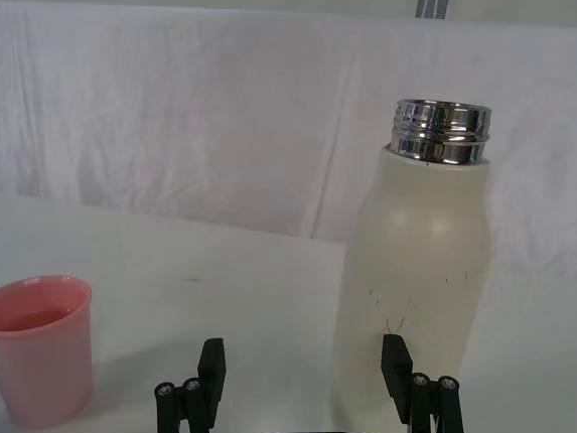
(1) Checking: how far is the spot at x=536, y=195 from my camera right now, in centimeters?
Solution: Somewhere near 55.2 centimeters.
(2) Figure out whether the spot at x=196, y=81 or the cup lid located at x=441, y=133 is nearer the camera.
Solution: That's the cup lid located at x=441, y=133.
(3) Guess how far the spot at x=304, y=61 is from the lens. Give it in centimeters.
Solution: 56.1 centimeters from the camera.
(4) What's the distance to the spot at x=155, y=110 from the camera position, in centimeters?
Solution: The spot at x=155, y=110 sits about 63.2 centimeters away.
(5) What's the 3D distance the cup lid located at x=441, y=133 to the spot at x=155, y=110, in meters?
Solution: The distance is about 0.567 meters.
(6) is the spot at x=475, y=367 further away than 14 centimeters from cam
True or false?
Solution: true
